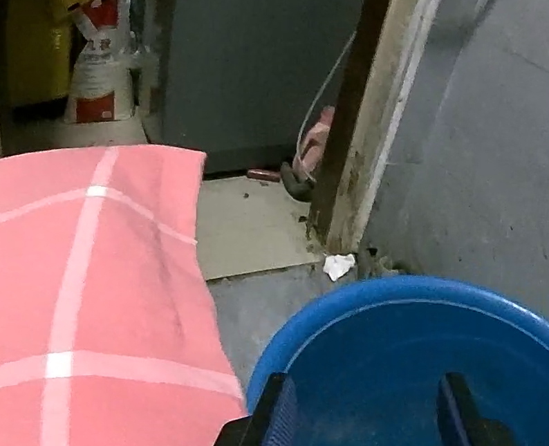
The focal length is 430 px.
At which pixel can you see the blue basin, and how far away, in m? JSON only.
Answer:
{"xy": [498, 306], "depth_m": 0.306}

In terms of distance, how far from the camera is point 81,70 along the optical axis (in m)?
1.330

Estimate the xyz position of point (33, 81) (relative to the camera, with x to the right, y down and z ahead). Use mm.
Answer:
(-892, -523, 1303)

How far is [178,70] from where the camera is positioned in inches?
37.10

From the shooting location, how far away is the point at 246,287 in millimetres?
890

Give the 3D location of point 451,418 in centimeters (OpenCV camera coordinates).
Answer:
(4.1, 4.6, 8.7)

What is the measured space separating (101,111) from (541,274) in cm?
142.7

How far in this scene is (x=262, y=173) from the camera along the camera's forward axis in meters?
1.213

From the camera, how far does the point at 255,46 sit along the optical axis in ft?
3.206

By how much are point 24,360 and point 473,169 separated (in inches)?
29.71

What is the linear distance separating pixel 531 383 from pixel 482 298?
0.285 ft

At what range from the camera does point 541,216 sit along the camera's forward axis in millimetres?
576

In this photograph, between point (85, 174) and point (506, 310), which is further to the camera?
point (506, 310)

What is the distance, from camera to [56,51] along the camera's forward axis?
1.269 m

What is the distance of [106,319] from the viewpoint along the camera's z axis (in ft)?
0.464

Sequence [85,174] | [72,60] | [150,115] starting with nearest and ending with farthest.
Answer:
[85,174]
[150,115]
[72,60]

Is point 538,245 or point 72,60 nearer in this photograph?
point 538,245

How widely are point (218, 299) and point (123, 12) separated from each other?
1.079 m

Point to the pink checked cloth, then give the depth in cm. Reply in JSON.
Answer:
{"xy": [14, 336], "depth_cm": 13.3}
